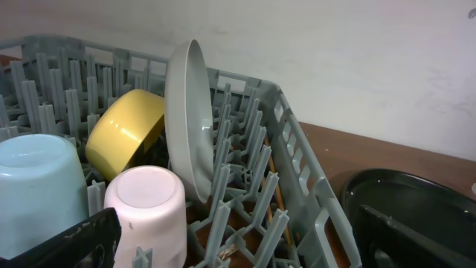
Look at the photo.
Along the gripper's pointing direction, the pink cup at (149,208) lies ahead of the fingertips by 6.0cm.
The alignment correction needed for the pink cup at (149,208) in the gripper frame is 6.3cm left and 5.1cm down.
